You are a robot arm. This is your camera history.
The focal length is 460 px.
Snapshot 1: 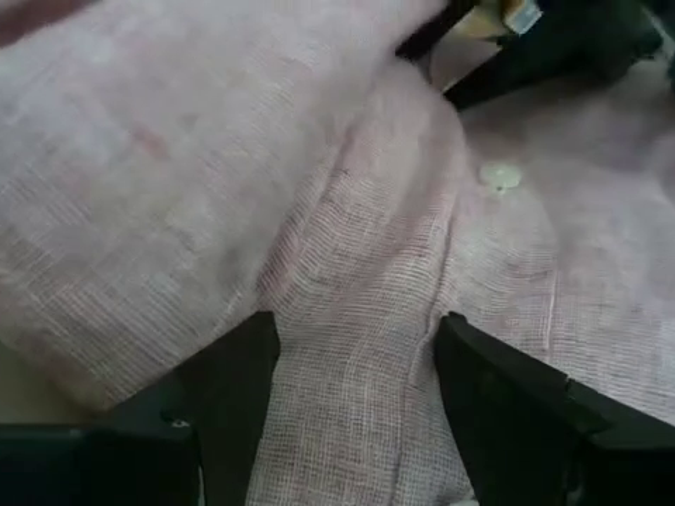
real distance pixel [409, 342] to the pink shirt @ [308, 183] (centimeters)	4.7
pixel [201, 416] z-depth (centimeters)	6.0
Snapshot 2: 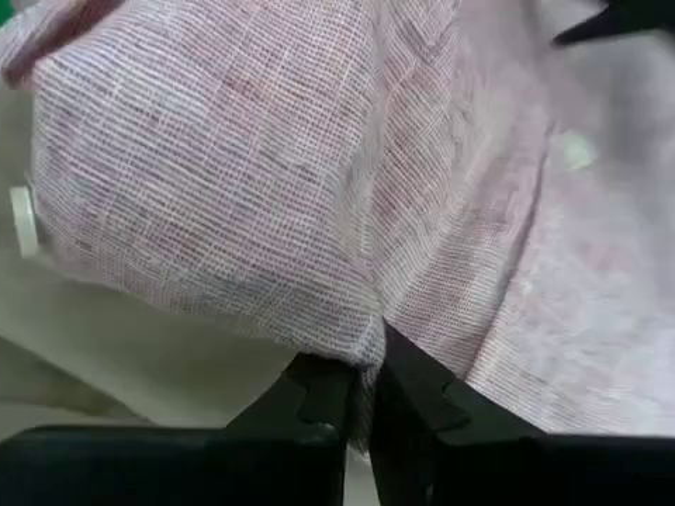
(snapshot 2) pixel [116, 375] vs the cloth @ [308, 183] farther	pixel [116, 375]
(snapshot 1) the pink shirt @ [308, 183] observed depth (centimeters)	11.9
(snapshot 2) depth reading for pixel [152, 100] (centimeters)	7.5
